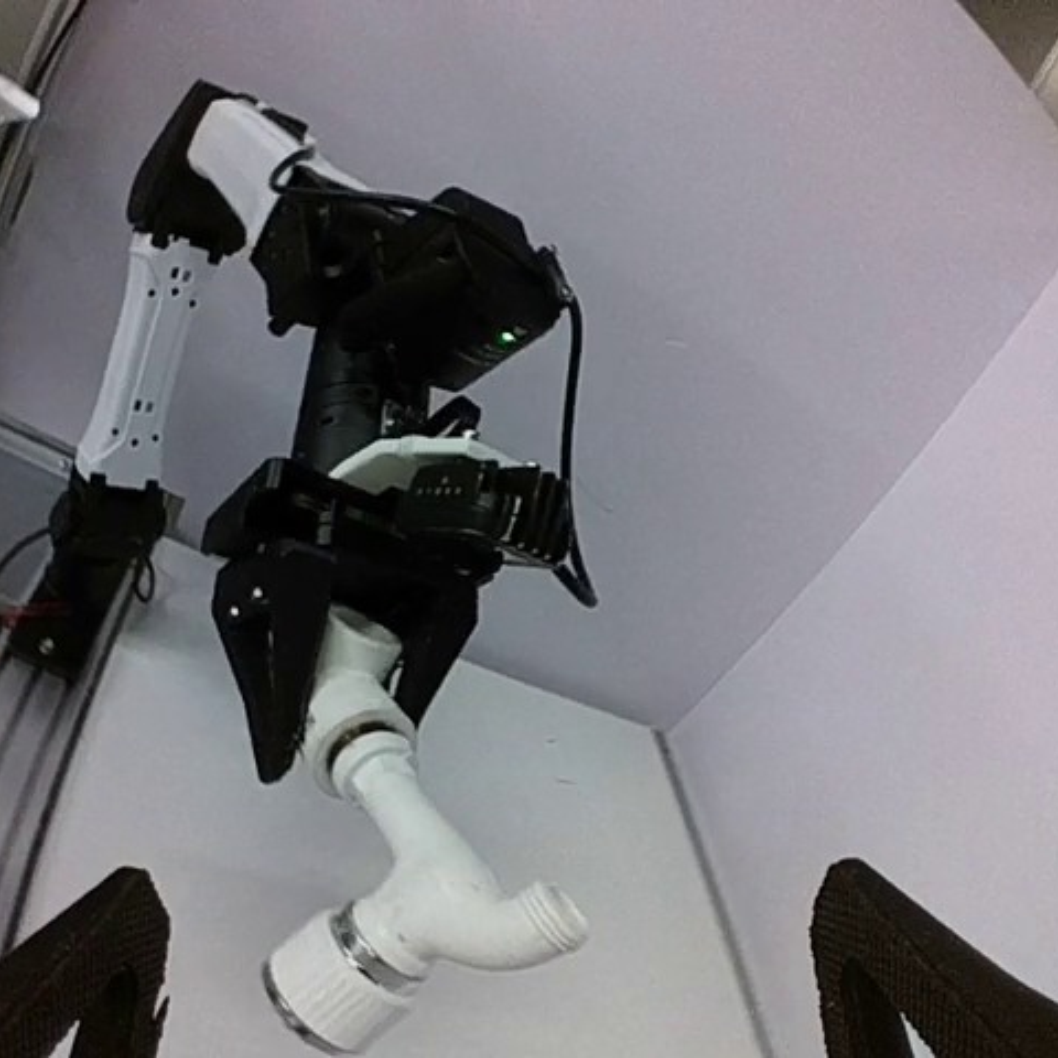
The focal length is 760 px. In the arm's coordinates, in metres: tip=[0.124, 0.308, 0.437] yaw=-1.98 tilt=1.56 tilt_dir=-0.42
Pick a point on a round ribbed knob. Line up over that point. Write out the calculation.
Round ribbed knob: at (327, 1001)
Where the gripper would land: below the picture
Error right in the picture ≈ 0.029 m
Error up in the picture ≈ 0.042 m
Picture right, in the arm's axes = (cos(yaw), sin(yaw)) = (cos(-1.98), sin(-1.98)) = (-0.398, -0.917)
Picture up, in the arm's axes = (-sin(yaw), cos(yaw)) = (0.917, -0.398)
Move = error right × picture right + error up × picture up = 0.029 × (-0.398, -0.917) + 0.042 × (0.917, -0.398) = (0.027, -0.043) m
New position = tip + move = (0.124, 0.308) + (0.027, -0.043) = (0.151, 0.265) m
Distance to move = √(0.027² + (-0.043)²) = 0.051 m
Lined up to begin with (within 0.02 m)? 0.051 ≥ 0.02, so no
